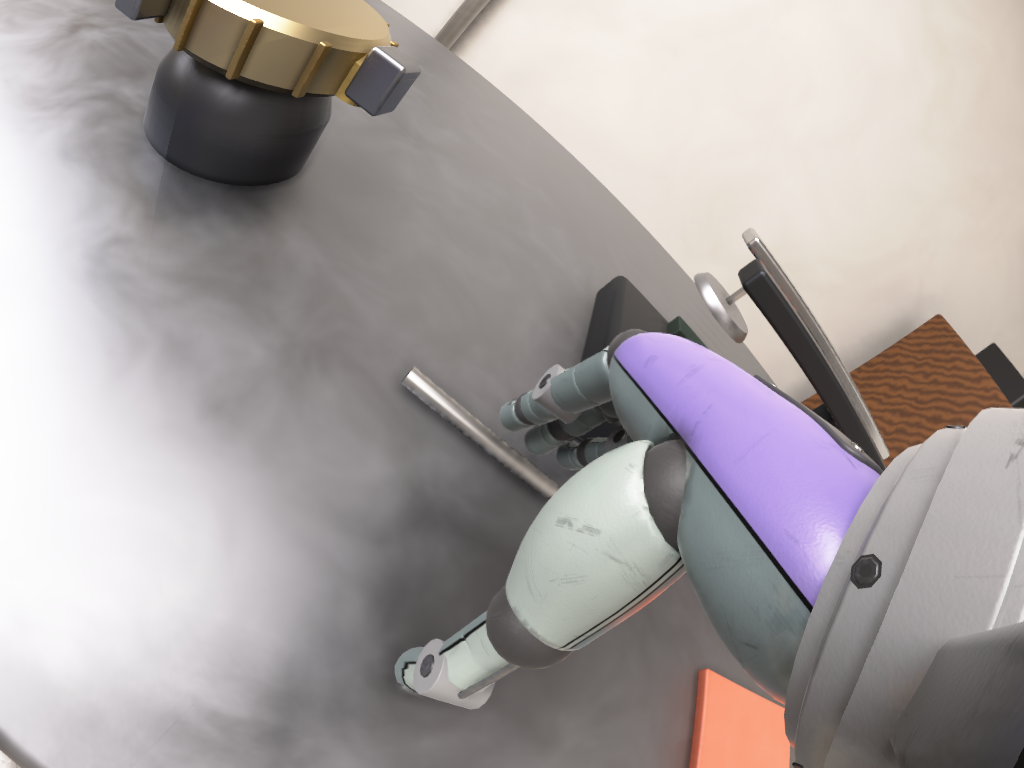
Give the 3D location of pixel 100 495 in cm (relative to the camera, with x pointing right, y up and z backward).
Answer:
(-12.9, -3.5, -10.6)

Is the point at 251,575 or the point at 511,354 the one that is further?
the point at 511,354

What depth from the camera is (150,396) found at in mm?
133

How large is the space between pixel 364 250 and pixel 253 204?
67 millimetres

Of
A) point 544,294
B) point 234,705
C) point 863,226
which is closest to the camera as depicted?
point 234,705

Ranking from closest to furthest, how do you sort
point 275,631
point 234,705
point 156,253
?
point 234,705 → point 275,631 → point 156,253

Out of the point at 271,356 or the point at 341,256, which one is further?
the point at 341,256

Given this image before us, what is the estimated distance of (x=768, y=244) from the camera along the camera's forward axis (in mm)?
1279

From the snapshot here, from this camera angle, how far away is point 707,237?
132.9 cm

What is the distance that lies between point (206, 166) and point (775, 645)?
0.27 metres

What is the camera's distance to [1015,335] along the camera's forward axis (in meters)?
1.08

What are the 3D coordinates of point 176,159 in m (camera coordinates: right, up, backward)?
(-0.169, 0.113, -0.178)

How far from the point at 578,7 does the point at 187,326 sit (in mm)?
1362

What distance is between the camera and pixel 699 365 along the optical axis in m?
0.09

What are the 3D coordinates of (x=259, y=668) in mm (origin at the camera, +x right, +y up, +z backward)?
(-79, -89, -114)

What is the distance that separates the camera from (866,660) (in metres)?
0.03

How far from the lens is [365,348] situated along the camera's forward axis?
21.2 centimetres

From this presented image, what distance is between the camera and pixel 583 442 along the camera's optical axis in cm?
20.1

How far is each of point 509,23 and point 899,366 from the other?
1.53 metres

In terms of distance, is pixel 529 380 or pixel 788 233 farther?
pixel 788 233

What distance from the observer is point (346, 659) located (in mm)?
135

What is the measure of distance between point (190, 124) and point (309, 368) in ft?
0.45

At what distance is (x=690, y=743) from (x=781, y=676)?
241 mm
